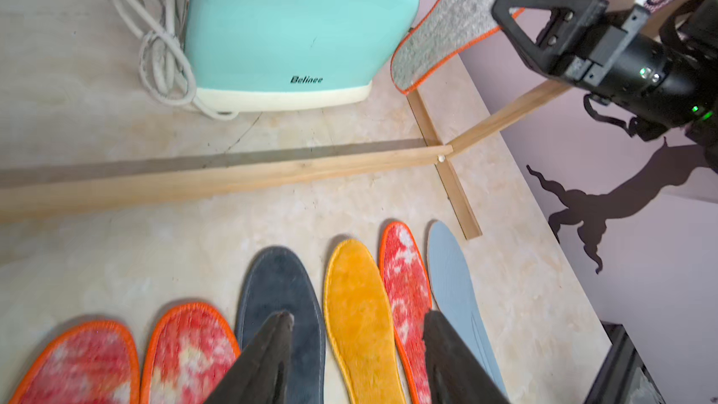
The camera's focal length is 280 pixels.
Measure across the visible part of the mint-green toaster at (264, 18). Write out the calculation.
Real span ≈ 23.3 cm
Edge pixels: (184, 18), (413, 18)
Span in the image = 413 - 184 = 229 px
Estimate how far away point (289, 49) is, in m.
0.280
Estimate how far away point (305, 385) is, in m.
0.255
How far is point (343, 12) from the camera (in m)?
0.271
